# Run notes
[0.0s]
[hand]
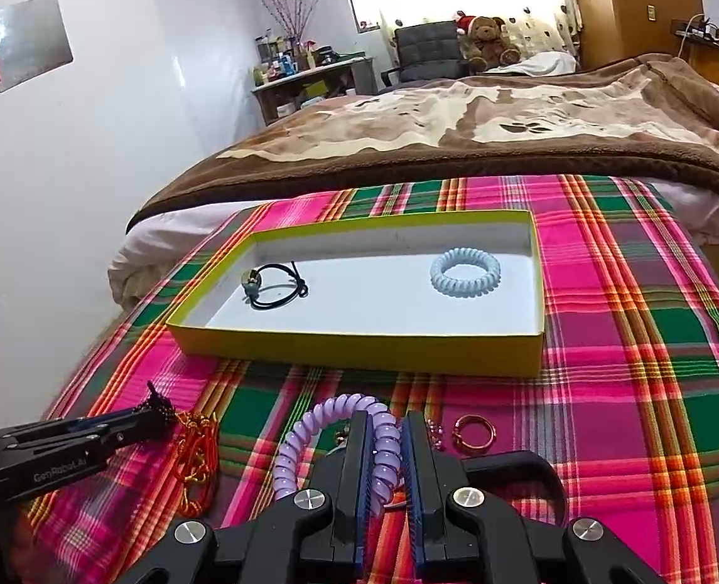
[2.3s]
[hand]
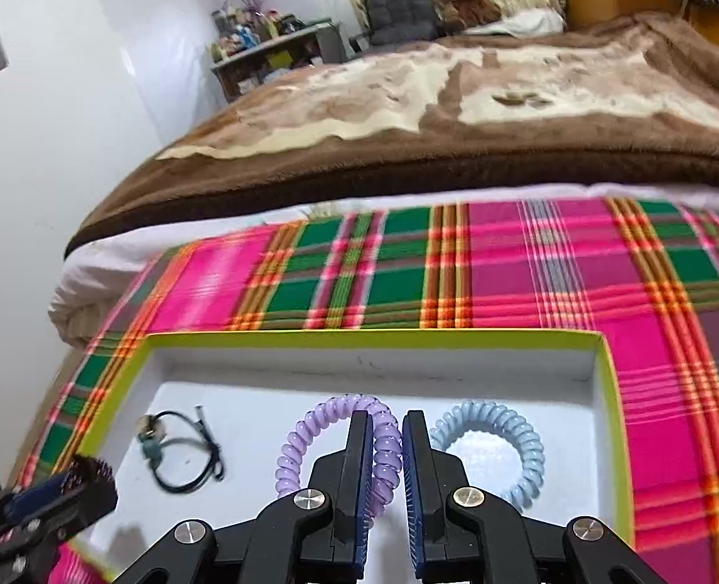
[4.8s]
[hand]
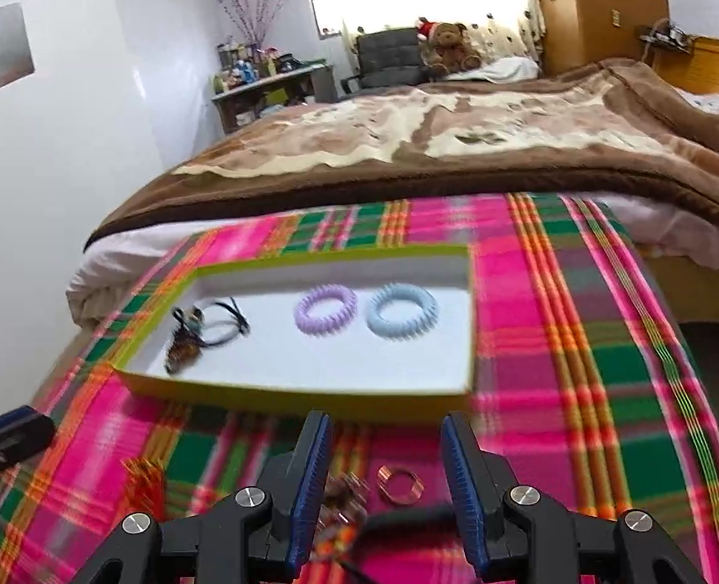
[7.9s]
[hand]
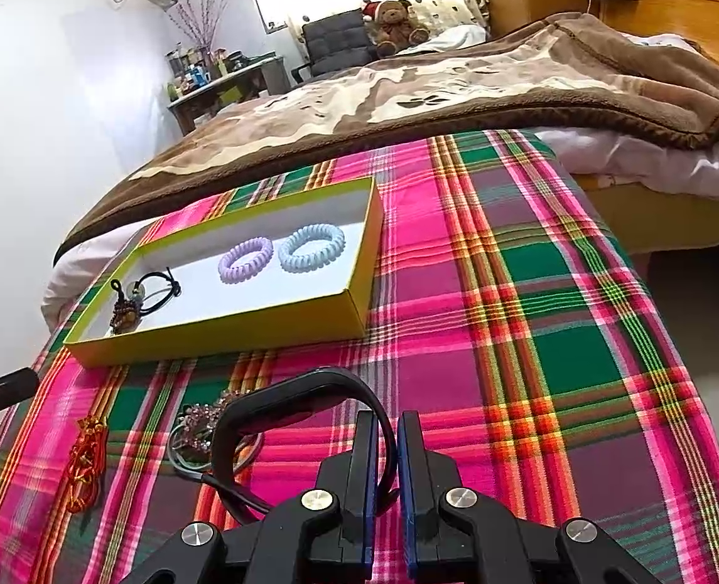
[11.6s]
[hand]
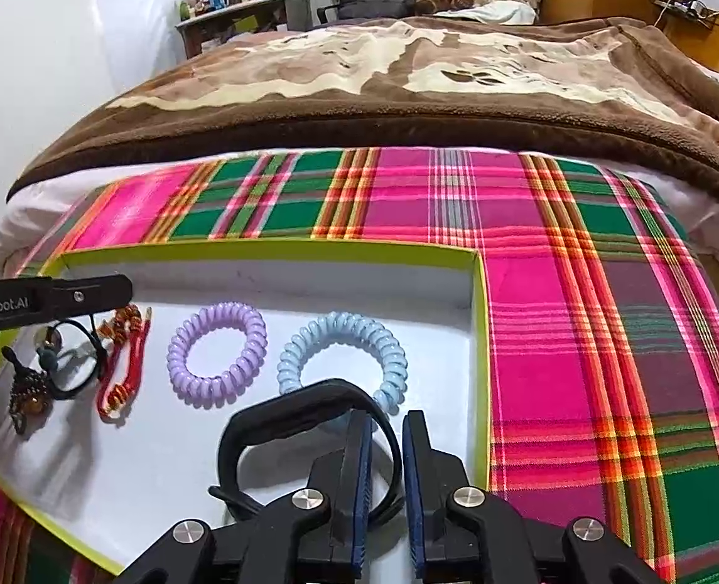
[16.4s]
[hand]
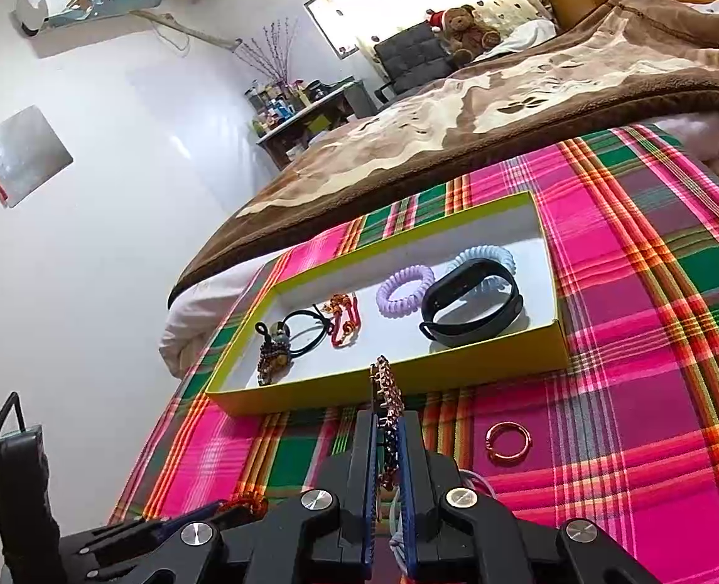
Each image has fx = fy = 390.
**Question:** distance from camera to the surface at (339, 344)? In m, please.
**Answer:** 0.300

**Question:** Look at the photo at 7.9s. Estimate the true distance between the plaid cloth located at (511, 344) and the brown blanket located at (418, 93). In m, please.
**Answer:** 0.986

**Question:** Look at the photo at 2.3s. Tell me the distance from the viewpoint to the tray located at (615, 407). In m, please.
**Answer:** 0.119

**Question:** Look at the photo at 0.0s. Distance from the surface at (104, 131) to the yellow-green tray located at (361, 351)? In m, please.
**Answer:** 1.729

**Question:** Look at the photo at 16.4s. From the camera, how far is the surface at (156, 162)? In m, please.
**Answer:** 1.725

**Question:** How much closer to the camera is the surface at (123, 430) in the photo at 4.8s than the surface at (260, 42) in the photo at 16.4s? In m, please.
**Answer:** 2.157

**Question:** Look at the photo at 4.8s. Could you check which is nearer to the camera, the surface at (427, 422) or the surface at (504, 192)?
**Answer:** surface at (427, 422)

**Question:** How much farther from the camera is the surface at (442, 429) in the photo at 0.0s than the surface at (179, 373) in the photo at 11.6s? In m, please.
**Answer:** 0.027

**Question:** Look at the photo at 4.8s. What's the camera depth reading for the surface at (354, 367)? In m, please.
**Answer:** 0.259

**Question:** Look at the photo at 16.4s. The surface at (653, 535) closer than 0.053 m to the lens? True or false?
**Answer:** false

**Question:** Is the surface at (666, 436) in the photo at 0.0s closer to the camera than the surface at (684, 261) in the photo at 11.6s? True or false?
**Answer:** true

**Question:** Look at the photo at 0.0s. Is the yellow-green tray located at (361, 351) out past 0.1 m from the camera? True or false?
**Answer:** true

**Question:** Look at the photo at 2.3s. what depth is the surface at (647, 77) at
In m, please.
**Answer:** 0.731

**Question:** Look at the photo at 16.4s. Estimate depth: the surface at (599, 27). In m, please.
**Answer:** 1.076

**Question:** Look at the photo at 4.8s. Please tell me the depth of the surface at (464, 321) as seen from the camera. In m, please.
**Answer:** 0.274

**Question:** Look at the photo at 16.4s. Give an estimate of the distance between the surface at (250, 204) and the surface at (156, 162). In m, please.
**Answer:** 1.034

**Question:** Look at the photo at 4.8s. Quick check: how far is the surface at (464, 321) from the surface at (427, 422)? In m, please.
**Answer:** 0.094

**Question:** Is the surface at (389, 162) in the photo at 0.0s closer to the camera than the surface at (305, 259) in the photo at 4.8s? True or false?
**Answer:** false

